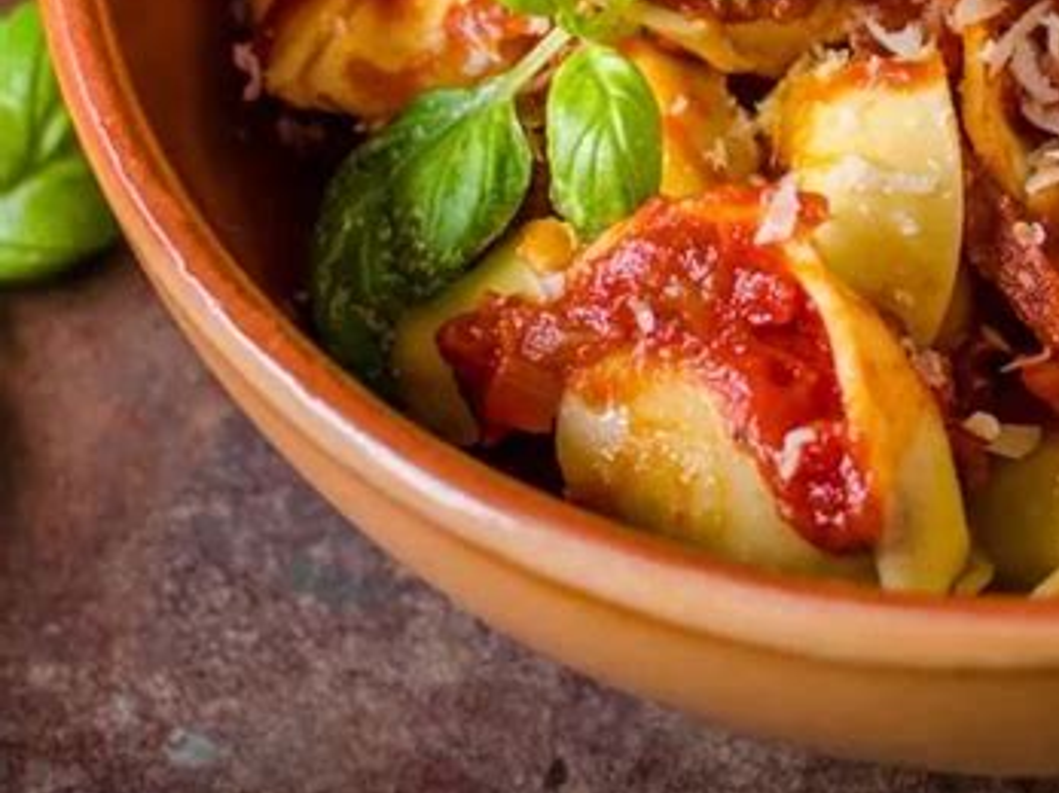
the stuffed pasta piece at (727, 391) long side: 5 cm
the stuffed pasta piece at (727, 391) physical width: 3 cm
